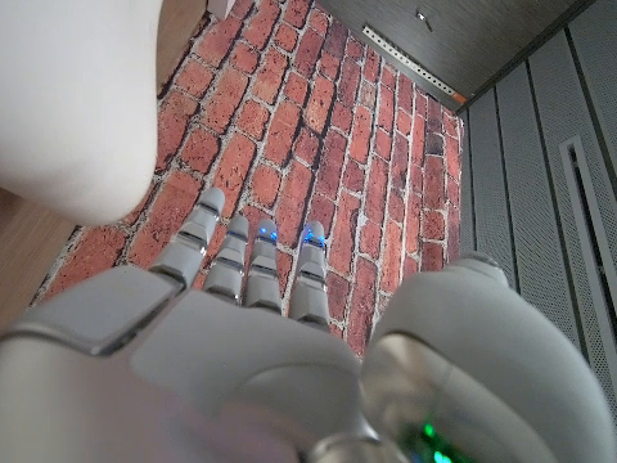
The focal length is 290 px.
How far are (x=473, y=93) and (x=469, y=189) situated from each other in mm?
751

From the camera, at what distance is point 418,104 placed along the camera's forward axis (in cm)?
98.4

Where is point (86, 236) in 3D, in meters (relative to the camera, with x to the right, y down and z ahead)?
(-0.332, 0.006, 0.410)

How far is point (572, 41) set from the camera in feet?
5.449

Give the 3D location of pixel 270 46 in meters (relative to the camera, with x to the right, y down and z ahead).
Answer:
(-0.098, -0.431, 0.736)

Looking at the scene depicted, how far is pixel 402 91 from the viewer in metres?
0.960

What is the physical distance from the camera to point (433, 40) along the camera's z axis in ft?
6.224

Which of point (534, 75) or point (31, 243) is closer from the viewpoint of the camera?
point (31, 243)

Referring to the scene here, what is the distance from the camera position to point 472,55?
76.89 inches

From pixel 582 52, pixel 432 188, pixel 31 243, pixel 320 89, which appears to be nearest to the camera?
pixel 31 243

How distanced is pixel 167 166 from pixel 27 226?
23.5 centimetres

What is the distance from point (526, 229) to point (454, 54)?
46.46 inches

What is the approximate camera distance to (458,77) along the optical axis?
6.782 ft

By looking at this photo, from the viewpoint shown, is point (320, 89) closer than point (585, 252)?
Yes

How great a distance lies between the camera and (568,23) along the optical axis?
5.675ft

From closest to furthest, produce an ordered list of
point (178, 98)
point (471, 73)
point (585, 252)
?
point (178, 98) → point (585, 252) → point (471, 73)

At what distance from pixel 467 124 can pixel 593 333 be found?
1.512m

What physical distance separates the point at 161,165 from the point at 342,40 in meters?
0.680

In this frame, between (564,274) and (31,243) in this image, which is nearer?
(31,243)

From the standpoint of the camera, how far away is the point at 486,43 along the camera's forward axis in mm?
1885

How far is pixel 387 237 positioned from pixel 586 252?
1.025 m

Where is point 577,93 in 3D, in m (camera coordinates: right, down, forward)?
(1.323, -0.627, 1.509)

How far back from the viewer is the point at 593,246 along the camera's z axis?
1176 mm
